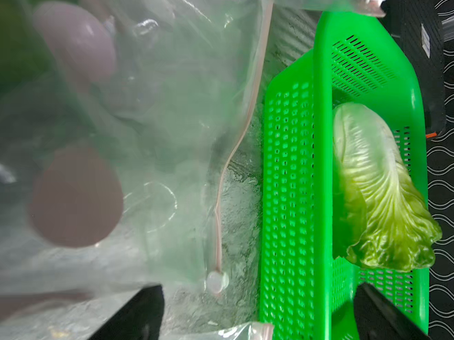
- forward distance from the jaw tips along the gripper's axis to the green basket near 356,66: 22 cm
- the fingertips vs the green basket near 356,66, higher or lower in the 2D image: Lower
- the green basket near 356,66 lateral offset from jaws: Right by 11 cm
